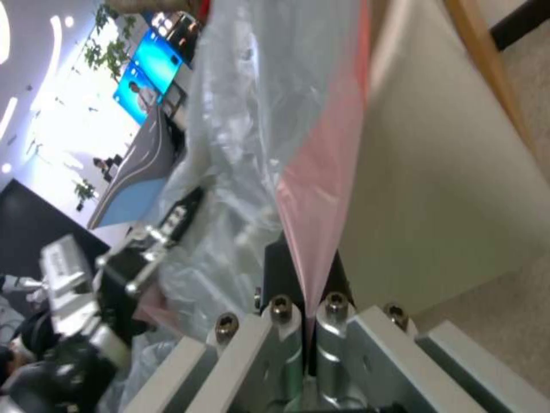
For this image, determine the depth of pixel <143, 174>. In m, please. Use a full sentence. Along the camera's viewing axis, pixel <143, 174> is 5.075 m out.
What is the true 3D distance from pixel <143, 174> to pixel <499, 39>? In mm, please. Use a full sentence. As the crow flies, pixel <143, 174> to pixel <499, 39> is 5314 mm.
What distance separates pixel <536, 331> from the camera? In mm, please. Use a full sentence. The z-distance from the camera to pixel <536, 331> is 400 mm.
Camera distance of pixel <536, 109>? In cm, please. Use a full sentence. The range from the camera to pixel <536, 109> is 53.5 cm.
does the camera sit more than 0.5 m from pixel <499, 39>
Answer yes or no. yes
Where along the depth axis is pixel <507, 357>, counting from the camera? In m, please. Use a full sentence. Pixel <507, 357> is at a depth of 0.411 m.
